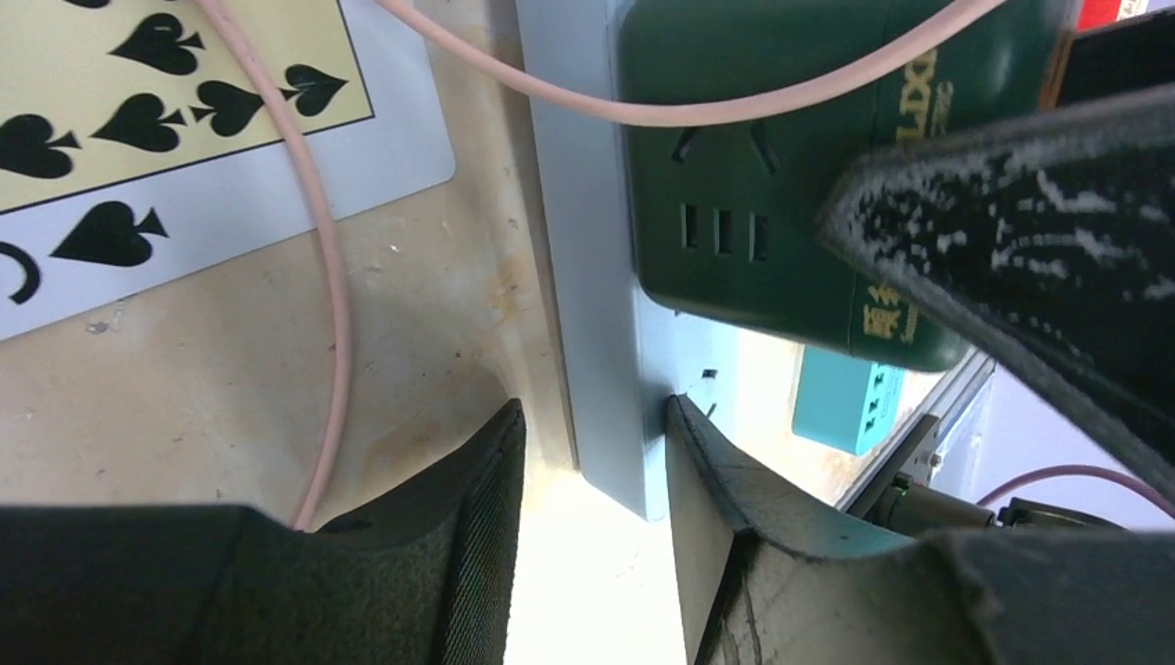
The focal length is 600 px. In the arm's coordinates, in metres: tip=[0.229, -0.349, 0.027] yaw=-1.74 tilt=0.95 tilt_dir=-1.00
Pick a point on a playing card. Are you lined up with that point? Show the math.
Playing card: pixel (148, 186)
Spot straight below the gripper: (597, 410)
Gap right in the image ≈ -0.081 m
Gap up in the image ≈ 0.056 m
Image right, in the arm's axes = (cos(yaw), sin(yaw)) = (cos(-1.74), sin(-1.74)) = (-0.168, -0.986)
Image up, in the arm's axes = (-sin(yaw), cos(yaw)) = (0.986, -0.168)
Move = gap right × image right + gap up × image up = -0.081 × (-0.168, -0.986) + 0.056 × (0.986, -0.168) = (0.069, 0.070) m
New position = tip + move = (0.229, -0.349) + (0.069, 0.070) = (0.298, -0.279) m
Distance to move = √(0.069² + 0.070²) = 0.098 m
Lined up (within 0.02 m)? 0.098 ≥ 0.02, so no
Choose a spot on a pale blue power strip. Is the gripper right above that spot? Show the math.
Pale blue power strip: pixel (850, 388)
Spot straight below the gripper: (597, 410)
Gap right in the image ≈ 0.155 m
Gap up in the image ≈ -0.038 m (measured in the arm's xy plane; from this camera angle, the point appears above the landing spot)
Image right, in the arm's axes = (cos(yaw), sin(yaw)) = (cos(-1.74), sin(-1.74)) = (-0.168, -0.986)
Image up, in the arm's axes = (-sin(yaw), cos(yaw)) = (0.986, -0.168)
Move = gap right × image right + gap up × image up = 0.155 × (-0.168, -0.986) + (-0.038) × (0.986, -0.168) = (-0.064, -0.146) m
New position = tip + move = (0.229, -0.349) + (-0.064, -0.146) = (0.165, -0.495) m
Distance to move = √((-0.064)² + (-0.146)²) = 0.159 m
Lined up (within 0.02 m)? 0.159 ≥ 0.02, so no
